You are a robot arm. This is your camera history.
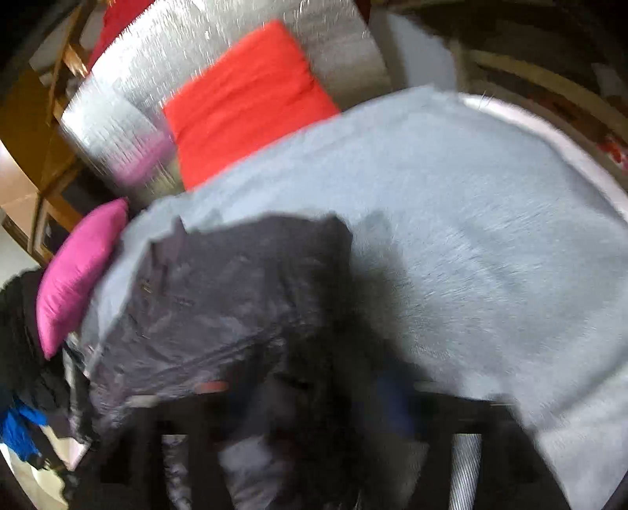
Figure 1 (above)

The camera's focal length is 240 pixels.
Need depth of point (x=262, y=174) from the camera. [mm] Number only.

332

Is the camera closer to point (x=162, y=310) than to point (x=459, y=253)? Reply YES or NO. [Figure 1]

NO.

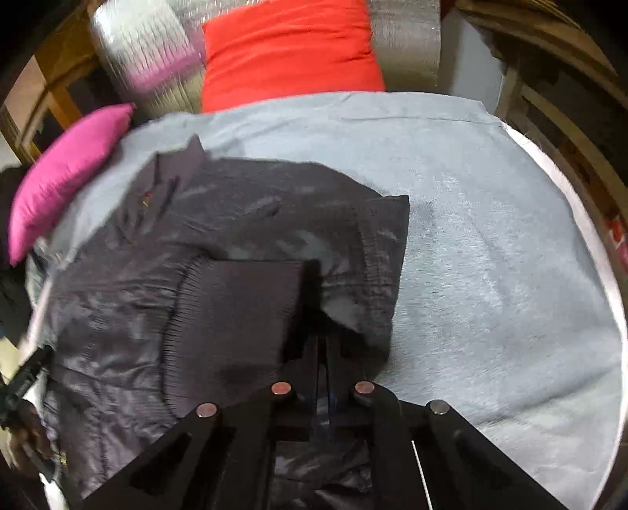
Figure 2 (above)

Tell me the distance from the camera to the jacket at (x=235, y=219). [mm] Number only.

193

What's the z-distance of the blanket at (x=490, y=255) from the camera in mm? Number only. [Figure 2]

166

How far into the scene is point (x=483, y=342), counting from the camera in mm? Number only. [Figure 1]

106

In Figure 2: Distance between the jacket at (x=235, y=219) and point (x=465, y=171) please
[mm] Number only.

245

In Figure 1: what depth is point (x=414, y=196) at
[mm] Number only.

185

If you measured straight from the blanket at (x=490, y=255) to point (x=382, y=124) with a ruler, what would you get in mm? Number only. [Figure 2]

220

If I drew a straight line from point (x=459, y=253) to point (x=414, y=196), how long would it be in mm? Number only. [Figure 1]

69

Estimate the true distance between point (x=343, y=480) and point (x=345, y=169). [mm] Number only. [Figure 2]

266

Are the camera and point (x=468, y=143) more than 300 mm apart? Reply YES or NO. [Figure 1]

NO.

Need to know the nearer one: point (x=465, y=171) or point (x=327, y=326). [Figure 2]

point (x=327, y=326)

